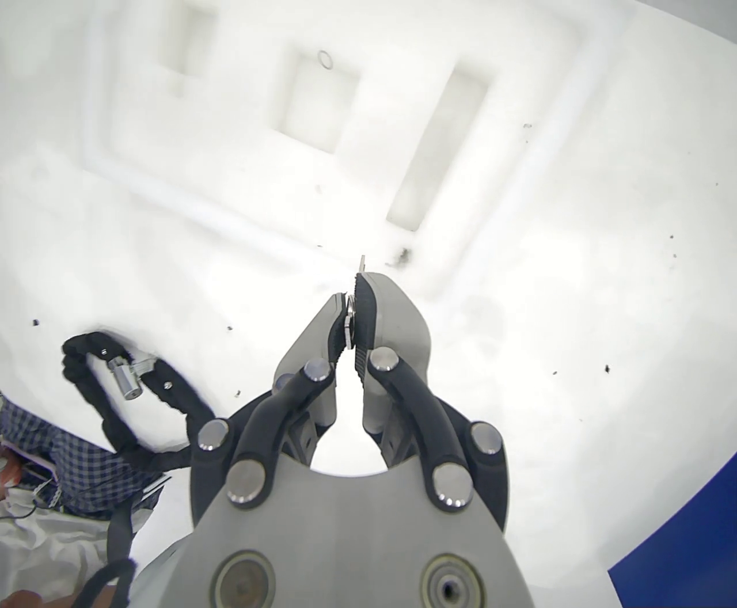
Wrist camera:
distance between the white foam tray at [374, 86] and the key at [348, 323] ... 14.5cm
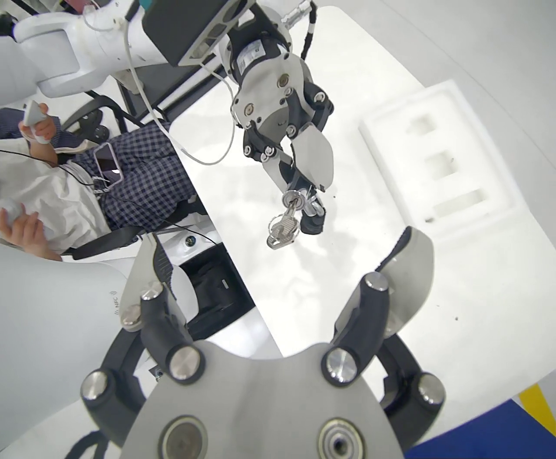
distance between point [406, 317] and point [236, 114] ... 20.6cm
